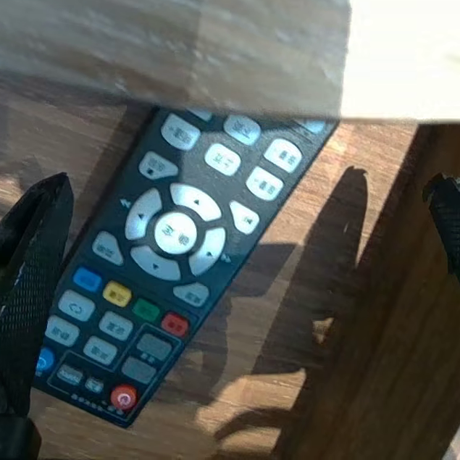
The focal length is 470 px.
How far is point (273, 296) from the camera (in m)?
0.165
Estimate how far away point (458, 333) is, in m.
0.120
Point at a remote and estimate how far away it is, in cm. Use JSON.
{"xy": [215, 167], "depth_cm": 13.5}
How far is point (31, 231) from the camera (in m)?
0.088
